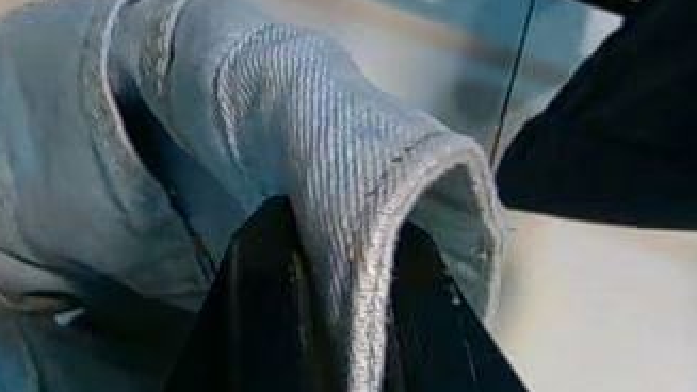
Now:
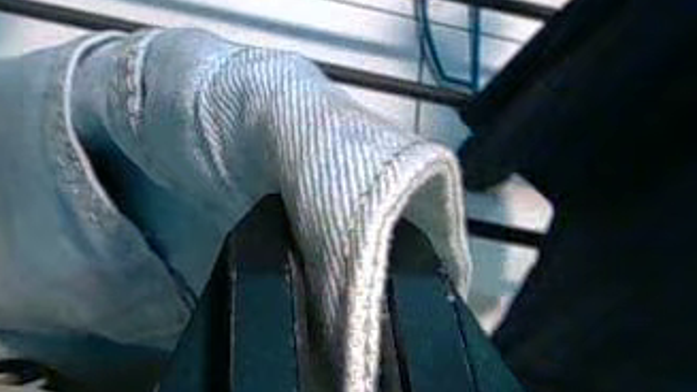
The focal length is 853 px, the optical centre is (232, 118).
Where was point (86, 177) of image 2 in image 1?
moved
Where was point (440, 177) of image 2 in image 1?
on the gripper
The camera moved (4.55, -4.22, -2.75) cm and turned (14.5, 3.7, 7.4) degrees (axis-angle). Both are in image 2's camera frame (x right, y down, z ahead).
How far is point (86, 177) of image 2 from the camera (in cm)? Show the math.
Match in image 1: it moved, so can't triangulate
Depth by eye: about 14.7 cm
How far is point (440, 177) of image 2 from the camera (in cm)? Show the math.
Match in image 1: it moves with the camera, so can't triangulate
Depth by eye: about 9.0 cm
